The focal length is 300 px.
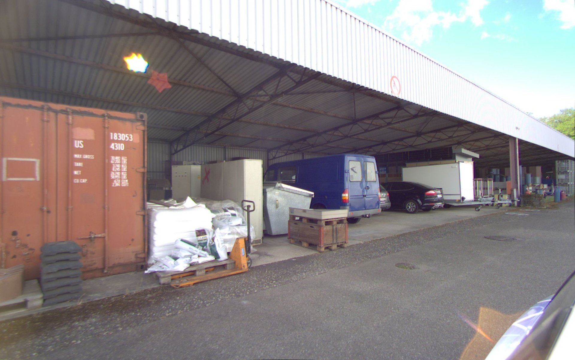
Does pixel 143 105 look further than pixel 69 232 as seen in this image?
Yes

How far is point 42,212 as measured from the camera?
4249 millimetres

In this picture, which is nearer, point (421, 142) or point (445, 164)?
point (445, 164)

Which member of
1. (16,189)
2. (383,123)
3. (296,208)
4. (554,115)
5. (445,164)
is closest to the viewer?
(16,189)

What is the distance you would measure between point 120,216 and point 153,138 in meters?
14.4

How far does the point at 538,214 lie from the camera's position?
1269 centimetres

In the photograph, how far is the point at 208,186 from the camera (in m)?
8.60

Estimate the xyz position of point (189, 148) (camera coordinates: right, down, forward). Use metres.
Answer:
(-6.17, -1.79, 19.52)

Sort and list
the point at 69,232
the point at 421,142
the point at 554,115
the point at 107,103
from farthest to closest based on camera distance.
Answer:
the point at 554,115
the point at 421,142
the point at 107,103
the point at 69,232

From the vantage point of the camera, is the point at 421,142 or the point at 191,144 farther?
the point at 421,142

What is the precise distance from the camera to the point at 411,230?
29.0ft

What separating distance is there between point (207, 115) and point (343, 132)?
26.0 feet

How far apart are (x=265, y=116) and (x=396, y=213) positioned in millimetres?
7920

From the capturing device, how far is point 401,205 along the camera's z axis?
14.2 m

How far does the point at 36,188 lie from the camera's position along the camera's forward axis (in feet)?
13.8

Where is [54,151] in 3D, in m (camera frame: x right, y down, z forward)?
(-3.33, -0.35, 4.33)

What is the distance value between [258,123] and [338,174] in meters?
8.72

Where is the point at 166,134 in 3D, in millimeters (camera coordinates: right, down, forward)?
(-6879, -2369, 17504)

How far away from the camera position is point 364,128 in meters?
16.4

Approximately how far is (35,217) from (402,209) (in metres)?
14.8

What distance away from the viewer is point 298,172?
416 inches

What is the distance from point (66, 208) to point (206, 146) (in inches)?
637

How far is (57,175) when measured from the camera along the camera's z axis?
14.3ft
